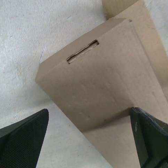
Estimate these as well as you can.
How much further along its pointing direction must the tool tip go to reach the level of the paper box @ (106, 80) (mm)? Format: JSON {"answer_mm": 6}
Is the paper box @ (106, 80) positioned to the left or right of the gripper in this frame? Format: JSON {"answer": "right"}
